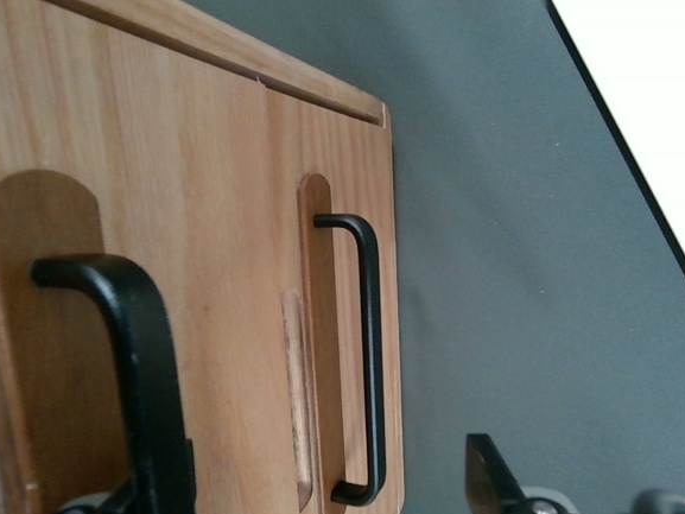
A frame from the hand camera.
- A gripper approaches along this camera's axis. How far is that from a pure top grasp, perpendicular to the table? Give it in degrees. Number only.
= 29
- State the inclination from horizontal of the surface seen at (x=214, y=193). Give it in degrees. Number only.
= 87
